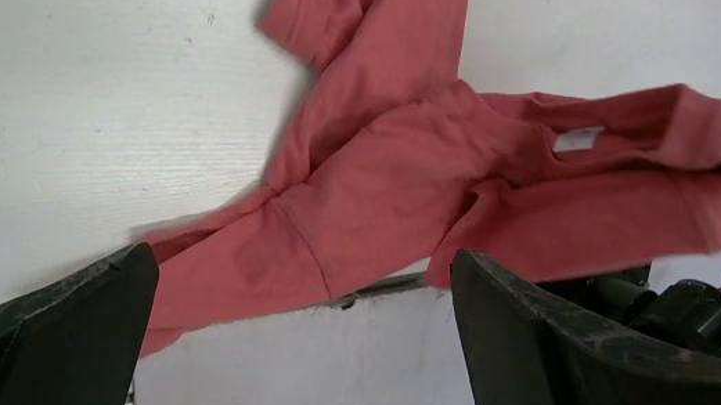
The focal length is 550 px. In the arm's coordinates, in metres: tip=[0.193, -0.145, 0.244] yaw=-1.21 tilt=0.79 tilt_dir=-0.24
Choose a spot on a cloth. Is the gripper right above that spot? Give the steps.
Cloth: pixel (400, 165)
Going straight down, the gripper lands at: (136, 143)
Error right in the image: about 0.160 m
Error up in the image: about -0.019 m
Image right, in the arm's axes = (cos(yaw), sin(yaw)) = (cos(-1.21), sin(-1.21)) = (0.353, -0.936)
Image up, in the arm's axes = (-sin(yaw), cos(yaw)) = (0.936, 0.353)
Move = error right * image right + error up * image up = 0.160 * (0.353, -0.936) + (-0.019) * (0.936, 0.353) = (0.039, -0.156) m
Goal = tip + move = (0.193, -0.145) + (0.039, -0.156) = (0.232, -0.301) m
Length of the move = sqrt(0.039^2 + (-0.156)^2) = 0.161 m
Lined up (within 0.02 m)? 0.161 >= 0.02, so no
